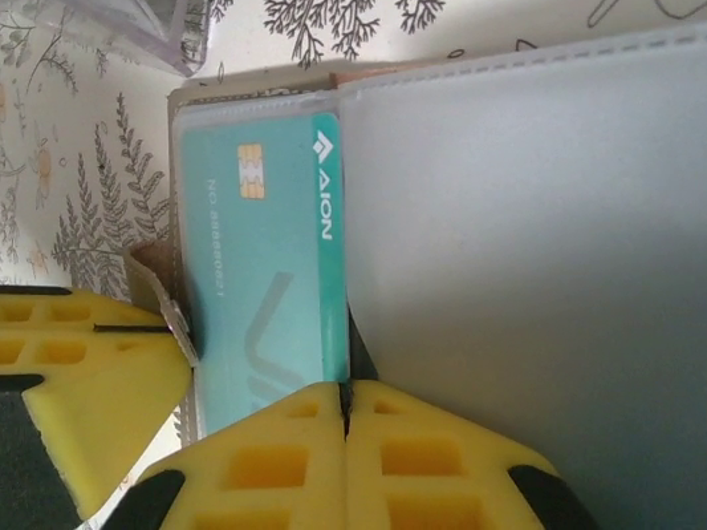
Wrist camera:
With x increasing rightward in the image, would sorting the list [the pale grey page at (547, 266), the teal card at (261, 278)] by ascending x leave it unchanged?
No.

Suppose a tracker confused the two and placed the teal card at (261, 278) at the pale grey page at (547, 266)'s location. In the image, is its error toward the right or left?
Right.

